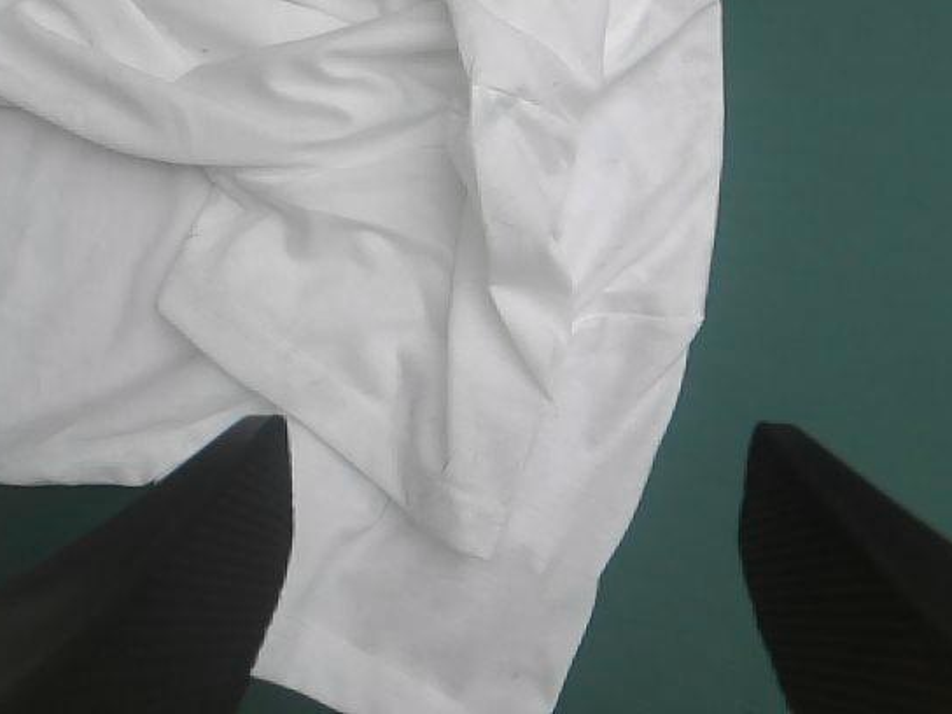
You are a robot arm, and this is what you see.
**Please estimate how far the T-shirt @ (476, 258) lies ahead of the gripper tips along its pointing axis. [cm] Number only.**
22.9

**Compute the lateral displacement of the T-shirt @ (476, 258) from the center of the fingertips. [cm]**
1.5 to the left

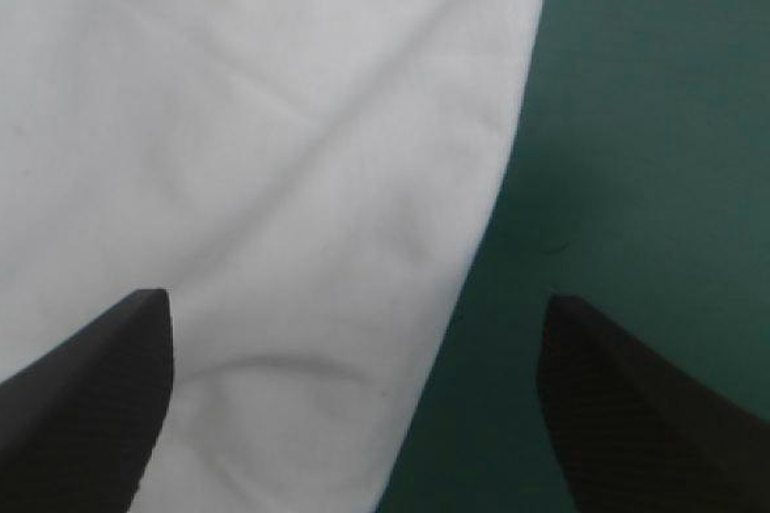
**Please estimate how far the T-shirt @ (220, 83) lies ahead of the gripper tips along its pointing axis. [cm] Number only.**
5.7

**Compute the lateral displacement of the T-shirt @ (220, 83) from the center of the fingertips. [cm]**
3.4 to the left

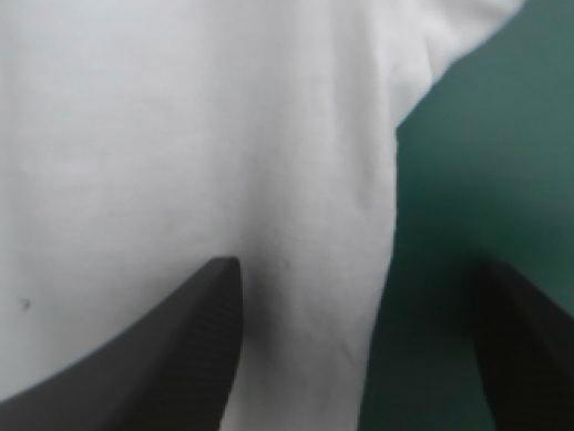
**Please estimate how far the T-shirt @ (167, 83) lies ahead of the gripper tips along its pointing axis. [cm] Number only.**
1.1

**Compute the lateral displacement of the T-shirt @ (167, 83) from the center of the fingertips. [cm]**
4.1 to the left

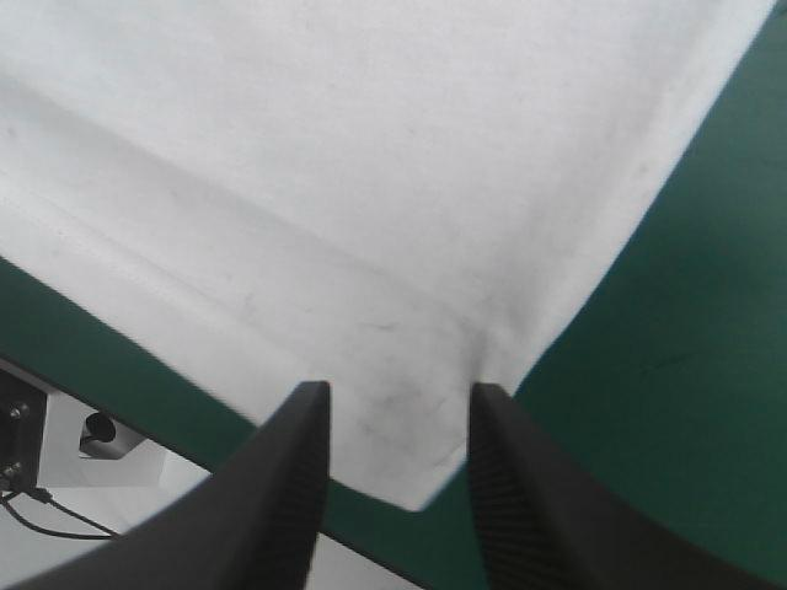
**Please estimate how far the T-shirt @ (370, 184) lies ahead of the gripper tips along its pointing axis. [cm] Number only.**
4.1

**Compute the lateral displacement of the T-shirt @ (370, 184) from the center of the fingertips. [cm]**
0.7 to the left

